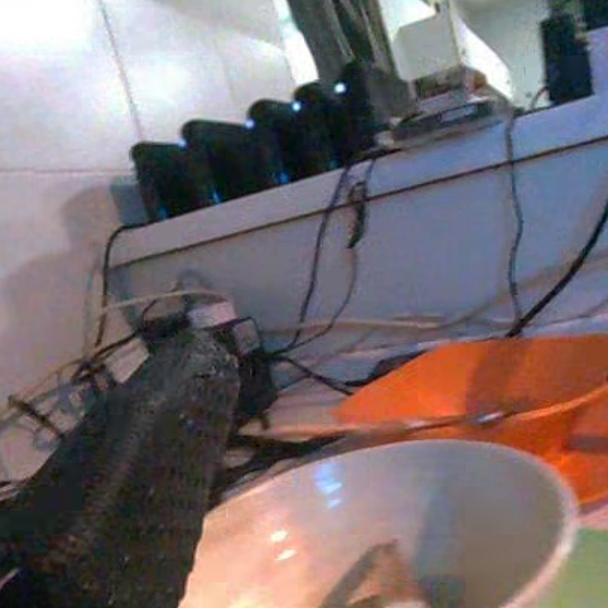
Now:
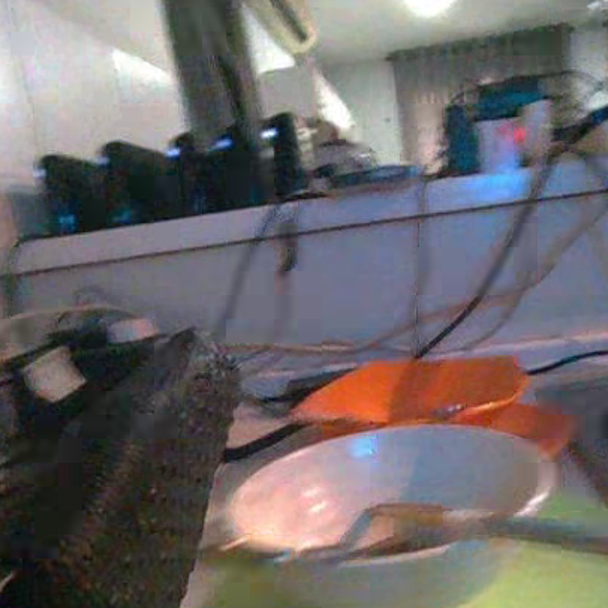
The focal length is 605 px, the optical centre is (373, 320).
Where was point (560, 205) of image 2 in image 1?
out of view
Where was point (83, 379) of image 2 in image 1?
hidden
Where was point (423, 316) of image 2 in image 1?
[522, 281]
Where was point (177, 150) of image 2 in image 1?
[252, 121]
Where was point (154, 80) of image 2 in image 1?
[263, 53]
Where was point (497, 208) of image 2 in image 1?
[607, 141]
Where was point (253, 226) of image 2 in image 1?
[325, 194]
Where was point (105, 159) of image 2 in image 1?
[184, 140]
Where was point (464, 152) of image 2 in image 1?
[572, 74]
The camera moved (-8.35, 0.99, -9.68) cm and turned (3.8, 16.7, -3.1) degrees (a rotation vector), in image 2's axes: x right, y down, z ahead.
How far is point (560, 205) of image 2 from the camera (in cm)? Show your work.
Match in image 1: out of view, so can't triangulate
Depth by eye ≈ 64.4 cm
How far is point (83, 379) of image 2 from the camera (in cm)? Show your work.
Match in image 1: hidden, so can't triangulate
Depth by eye ≈ 61.4 cm
